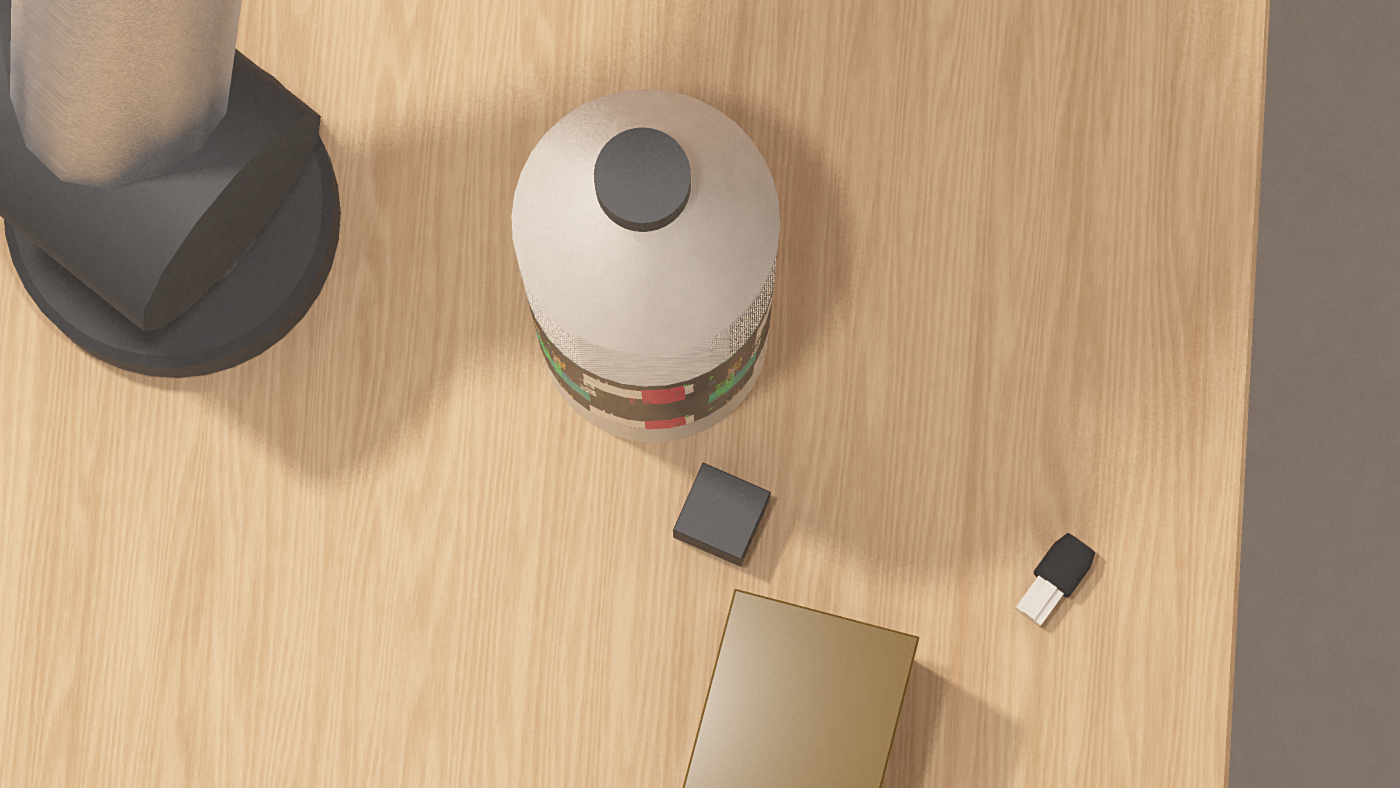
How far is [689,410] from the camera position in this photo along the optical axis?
1.485 metres

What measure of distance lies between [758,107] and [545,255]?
0.278m

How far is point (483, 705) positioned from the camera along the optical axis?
1548mm

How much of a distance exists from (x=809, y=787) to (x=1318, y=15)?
37.27 inches

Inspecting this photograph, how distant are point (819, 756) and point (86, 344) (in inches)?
12.65

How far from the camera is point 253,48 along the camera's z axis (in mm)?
1582

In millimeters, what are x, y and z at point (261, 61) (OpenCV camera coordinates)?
(-170, -129, 1582)

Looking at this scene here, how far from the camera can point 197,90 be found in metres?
1.308

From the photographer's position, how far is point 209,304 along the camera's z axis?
1533mm

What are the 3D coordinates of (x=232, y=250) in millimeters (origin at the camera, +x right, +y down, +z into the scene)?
(-164, -50, 1432)

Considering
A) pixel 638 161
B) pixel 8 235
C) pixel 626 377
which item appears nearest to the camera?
pixel 638 161

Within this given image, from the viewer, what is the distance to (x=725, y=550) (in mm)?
1527

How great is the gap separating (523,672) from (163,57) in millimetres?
366

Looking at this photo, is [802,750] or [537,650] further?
[537,650]

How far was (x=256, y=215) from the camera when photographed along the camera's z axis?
142.7 centimetres

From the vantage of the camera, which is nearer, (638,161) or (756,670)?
(638,161)

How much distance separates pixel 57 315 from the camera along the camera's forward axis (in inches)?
60.38
